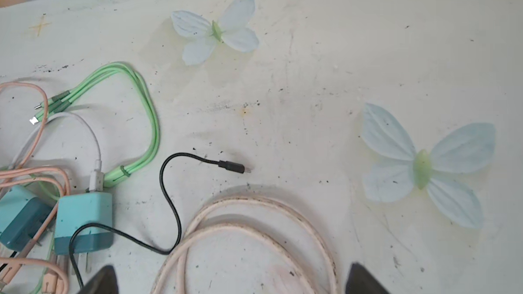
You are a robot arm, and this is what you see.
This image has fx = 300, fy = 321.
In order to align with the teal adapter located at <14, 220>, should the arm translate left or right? left
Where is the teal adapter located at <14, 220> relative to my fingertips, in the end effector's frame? 18.6 cm left; 10.7 cm down; 13.1 cm forward
